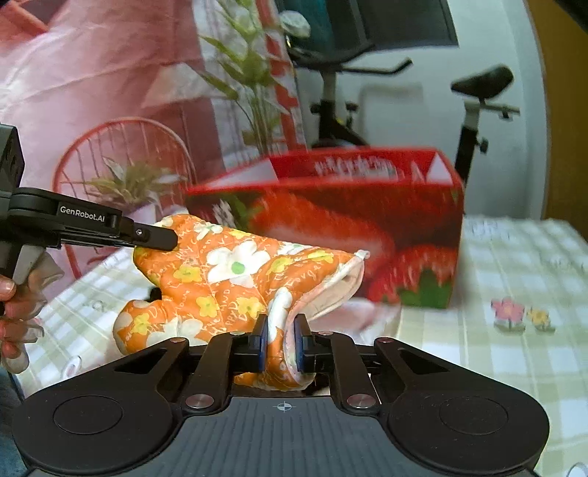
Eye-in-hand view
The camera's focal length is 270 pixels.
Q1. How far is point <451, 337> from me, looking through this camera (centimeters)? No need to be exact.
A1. 20

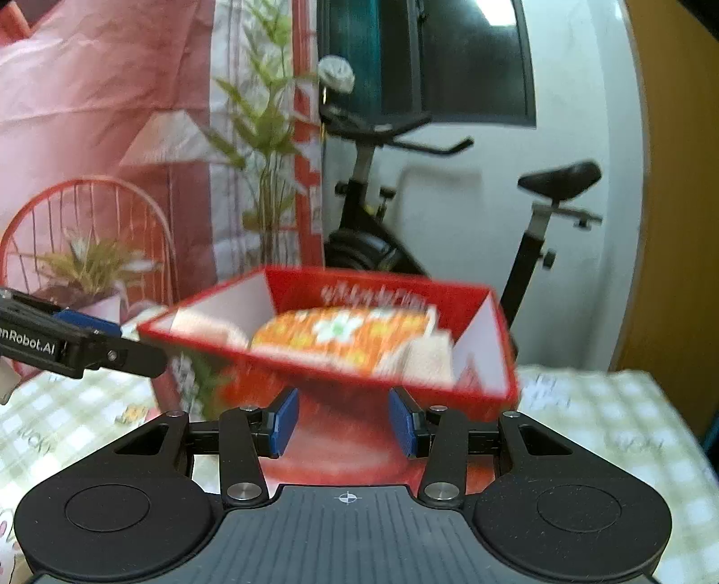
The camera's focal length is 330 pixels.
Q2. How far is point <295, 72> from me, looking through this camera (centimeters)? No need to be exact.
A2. 79

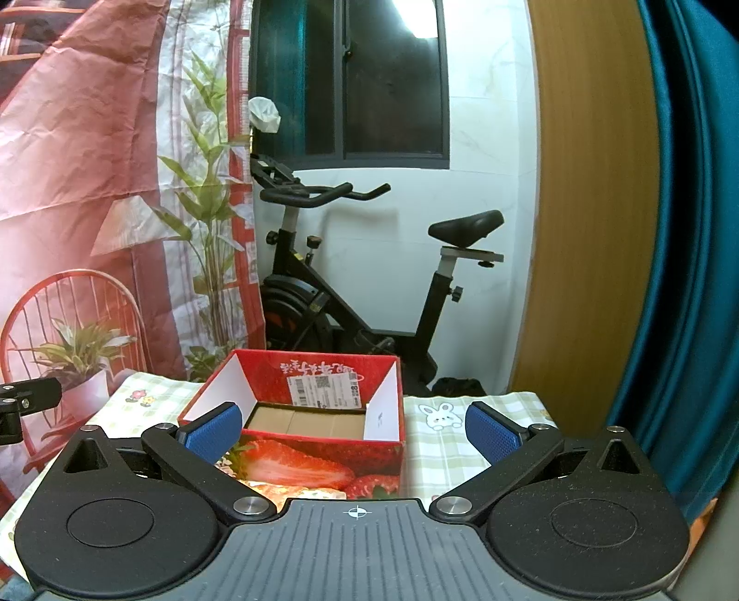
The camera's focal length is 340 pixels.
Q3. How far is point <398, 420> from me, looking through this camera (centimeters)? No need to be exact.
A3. 44

